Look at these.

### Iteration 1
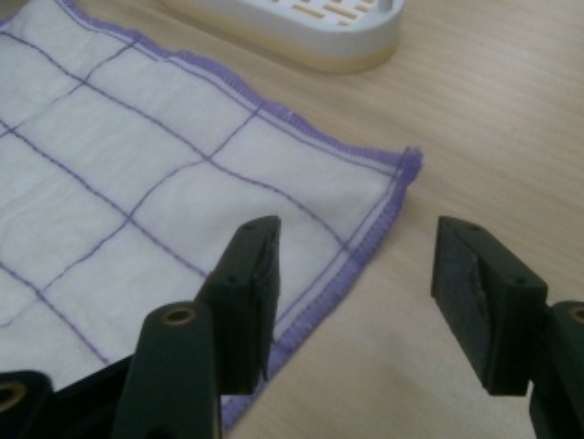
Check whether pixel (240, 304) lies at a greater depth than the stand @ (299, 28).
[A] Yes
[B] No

B

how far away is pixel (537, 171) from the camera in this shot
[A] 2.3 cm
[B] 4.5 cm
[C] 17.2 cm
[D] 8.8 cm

C

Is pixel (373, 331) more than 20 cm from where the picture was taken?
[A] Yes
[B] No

B


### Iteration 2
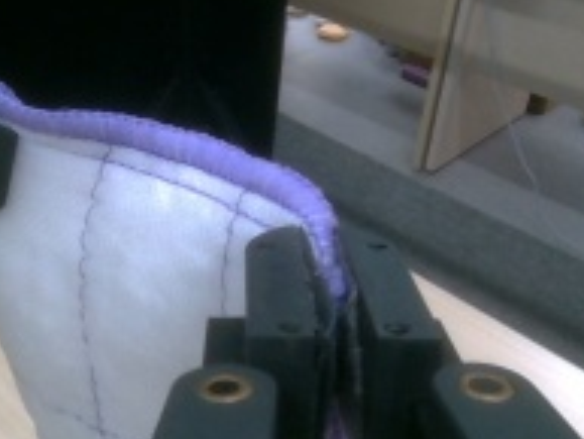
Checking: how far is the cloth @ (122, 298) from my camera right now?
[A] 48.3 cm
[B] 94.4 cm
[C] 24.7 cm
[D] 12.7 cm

D

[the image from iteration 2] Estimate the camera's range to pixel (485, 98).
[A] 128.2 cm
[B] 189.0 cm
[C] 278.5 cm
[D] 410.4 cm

B


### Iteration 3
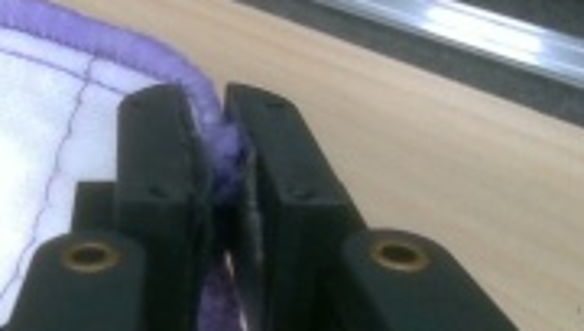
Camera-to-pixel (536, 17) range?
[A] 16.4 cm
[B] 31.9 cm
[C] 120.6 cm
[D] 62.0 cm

C

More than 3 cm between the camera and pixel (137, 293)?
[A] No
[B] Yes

B

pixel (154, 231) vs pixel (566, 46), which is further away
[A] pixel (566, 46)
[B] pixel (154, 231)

A

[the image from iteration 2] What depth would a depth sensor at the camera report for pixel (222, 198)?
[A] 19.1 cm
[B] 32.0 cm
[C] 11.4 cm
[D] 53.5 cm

C


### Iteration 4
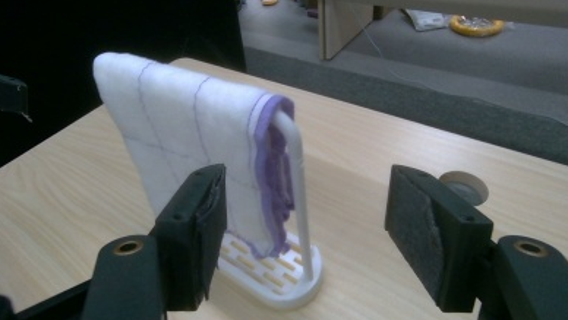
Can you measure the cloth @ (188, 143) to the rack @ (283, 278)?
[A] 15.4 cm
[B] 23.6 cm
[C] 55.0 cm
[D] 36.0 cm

A

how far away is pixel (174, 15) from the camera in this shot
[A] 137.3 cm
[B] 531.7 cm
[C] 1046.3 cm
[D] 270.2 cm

A

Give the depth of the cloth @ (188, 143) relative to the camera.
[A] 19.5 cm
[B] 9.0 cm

A

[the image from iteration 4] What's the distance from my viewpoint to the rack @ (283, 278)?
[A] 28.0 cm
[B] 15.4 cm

A

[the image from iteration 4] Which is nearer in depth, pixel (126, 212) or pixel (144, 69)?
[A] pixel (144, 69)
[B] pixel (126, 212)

A

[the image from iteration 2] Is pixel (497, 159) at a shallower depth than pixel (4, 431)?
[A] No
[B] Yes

A

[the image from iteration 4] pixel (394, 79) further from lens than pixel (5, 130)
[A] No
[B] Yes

B

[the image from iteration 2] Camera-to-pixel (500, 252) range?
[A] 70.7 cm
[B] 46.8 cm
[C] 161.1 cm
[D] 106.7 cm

C

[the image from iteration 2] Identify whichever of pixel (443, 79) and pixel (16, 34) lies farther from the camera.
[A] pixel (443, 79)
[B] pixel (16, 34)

A

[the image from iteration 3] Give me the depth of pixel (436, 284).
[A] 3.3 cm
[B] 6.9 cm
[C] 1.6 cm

B

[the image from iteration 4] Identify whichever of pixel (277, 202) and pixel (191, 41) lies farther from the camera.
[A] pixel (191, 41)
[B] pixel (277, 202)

A

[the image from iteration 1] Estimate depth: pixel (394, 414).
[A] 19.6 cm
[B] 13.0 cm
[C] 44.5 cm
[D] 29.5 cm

B

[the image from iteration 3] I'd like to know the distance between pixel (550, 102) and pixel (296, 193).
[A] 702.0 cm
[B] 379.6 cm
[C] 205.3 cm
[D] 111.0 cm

D

